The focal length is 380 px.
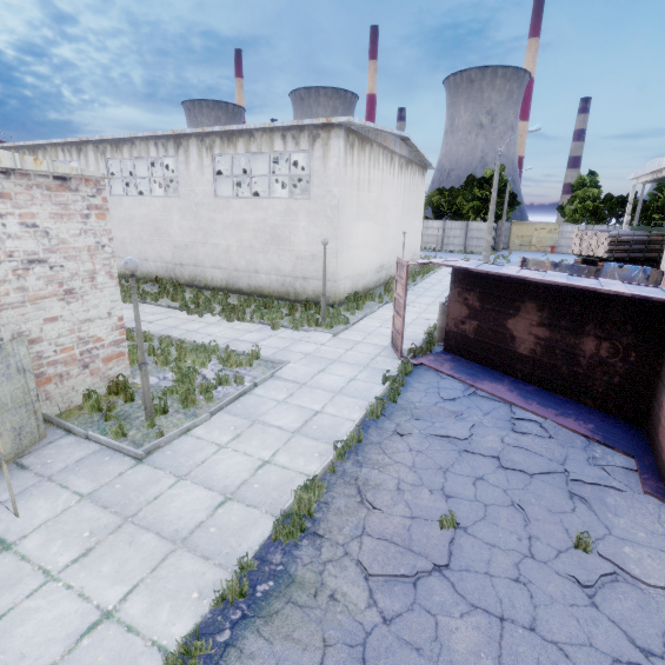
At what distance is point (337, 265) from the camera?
1723 centimetres

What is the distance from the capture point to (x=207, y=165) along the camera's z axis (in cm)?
1886

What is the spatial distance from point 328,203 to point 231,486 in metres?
13.2

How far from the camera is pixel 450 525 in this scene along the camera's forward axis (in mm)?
5494

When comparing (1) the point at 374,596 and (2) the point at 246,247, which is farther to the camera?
(2) the point at 246,247

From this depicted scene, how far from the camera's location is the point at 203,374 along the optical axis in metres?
10.1

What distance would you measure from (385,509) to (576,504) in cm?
310

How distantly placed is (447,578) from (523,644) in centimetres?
97

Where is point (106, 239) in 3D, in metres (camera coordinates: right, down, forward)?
(-5.19, -2.16, 8.77)

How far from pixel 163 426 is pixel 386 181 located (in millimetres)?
18430

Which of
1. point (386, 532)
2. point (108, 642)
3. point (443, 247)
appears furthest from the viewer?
point (443, 247)

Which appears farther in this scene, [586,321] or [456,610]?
[586,321]

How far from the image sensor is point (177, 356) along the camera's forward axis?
11.0 metres

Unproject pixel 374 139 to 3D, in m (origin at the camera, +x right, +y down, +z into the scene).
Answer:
(2.21, -9.97, 18.93)

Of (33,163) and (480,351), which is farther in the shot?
(480,351)

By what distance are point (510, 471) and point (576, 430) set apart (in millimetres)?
2252

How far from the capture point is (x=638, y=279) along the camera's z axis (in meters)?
11.2

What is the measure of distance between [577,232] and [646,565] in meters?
29.3

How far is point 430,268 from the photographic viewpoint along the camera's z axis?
29361 millimetres

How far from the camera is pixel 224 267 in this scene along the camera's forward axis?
20.2m

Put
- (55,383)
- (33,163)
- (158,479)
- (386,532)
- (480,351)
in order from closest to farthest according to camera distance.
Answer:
(386,532) < (158,479) < (33,163) < (55,383) < (480,351)

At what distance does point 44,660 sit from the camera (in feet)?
13.2

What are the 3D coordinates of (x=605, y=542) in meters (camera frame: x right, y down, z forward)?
(3.89, 2.97, 5.36)
